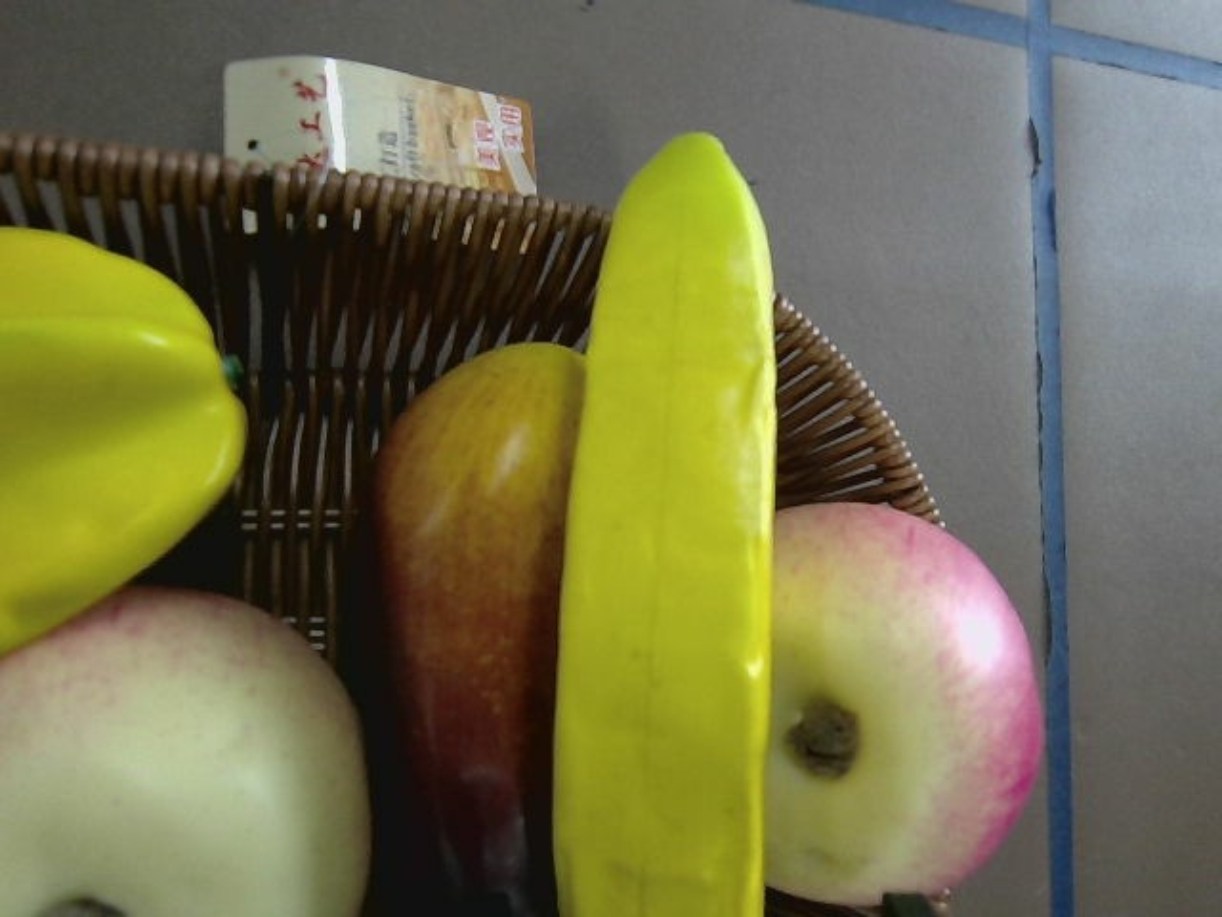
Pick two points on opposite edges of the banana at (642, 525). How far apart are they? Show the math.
Real span ≈ 3.2 cm
Edge pixels: (568, 524), (772, 528)
Span in the image = √((772 - 568)² + (528 - 524)²) = 204 px
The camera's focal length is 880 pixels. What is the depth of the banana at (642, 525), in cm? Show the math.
Distance = focal length × real span / span in the image = 880 × 3.2 / 204 = 13.8 cm
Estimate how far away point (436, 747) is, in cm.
15.5
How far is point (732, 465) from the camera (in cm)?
13.5
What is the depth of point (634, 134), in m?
0.24
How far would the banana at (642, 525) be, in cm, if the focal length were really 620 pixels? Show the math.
Distance = focal length × real span / span in the image = 620 × 3.2 / 204 = 9.7 cm
